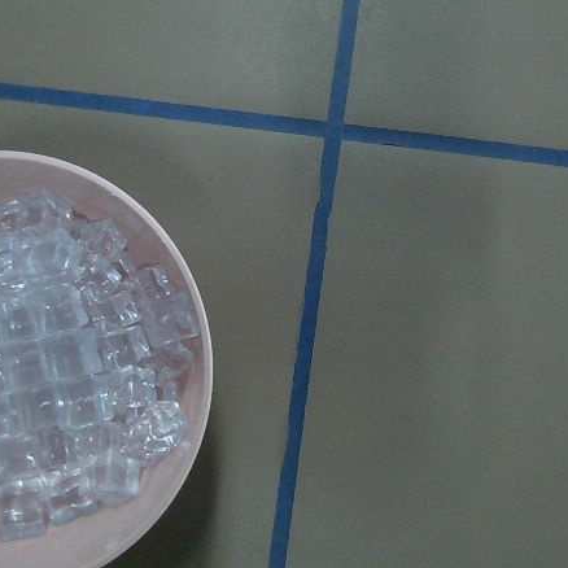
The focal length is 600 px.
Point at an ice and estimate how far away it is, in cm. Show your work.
Location: (20, 511)
Edge pixels: (16, 482), (22, 537)
Apparent size = sqrt((22 - 16)^2 + (537 - 482)^2) = 55 px
Actual size: about 2.8 cm
Distance = focal length * actual size / apparent size = 600 * 2.8 / 55 = 30.5 cm
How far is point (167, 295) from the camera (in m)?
0.32
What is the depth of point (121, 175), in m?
0.37
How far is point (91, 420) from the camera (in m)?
0.31
